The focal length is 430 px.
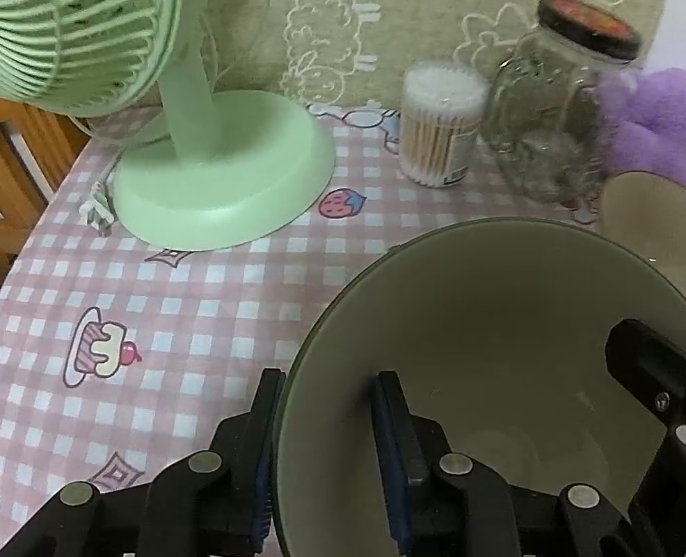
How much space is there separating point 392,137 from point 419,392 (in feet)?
0.808

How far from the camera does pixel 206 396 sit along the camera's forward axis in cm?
20.9

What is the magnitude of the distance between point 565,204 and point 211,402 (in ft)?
0.912

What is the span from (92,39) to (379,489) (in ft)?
0.583

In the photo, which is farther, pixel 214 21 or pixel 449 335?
pixel 214 21

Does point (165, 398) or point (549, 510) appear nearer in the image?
point (549, 510)

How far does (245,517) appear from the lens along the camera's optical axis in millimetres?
68

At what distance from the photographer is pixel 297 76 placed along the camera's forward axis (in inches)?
13.53

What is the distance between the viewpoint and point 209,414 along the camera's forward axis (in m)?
0.204

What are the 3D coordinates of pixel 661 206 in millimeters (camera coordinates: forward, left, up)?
(216, -205, 45)

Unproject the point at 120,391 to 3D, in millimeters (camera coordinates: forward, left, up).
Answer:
(208, 122, -63)

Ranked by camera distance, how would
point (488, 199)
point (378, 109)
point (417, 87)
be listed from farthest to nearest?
1. point (378, 109)
2. point (488, 199)
3. point (417, 87)

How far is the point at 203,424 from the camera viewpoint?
0.201 meters

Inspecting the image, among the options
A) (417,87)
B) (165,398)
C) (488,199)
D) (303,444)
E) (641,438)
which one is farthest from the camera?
(488,199)

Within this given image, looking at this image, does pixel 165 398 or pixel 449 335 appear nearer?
pixel 449 335

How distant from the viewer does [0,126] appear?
377 mm

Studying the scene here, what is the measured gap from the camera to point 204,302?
0.242 metres

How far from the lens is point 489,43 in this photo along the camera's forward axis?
11.71 inches

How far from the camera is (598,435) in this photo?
127 millimetres

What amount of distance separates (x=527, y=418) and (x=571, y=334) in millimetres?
36

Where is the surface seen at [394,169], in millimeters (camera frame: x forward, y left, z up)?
(309, -39, 81)

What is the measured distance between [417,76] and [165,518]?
10.77 inches

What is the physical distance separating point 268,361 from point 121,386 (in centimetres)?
8.6
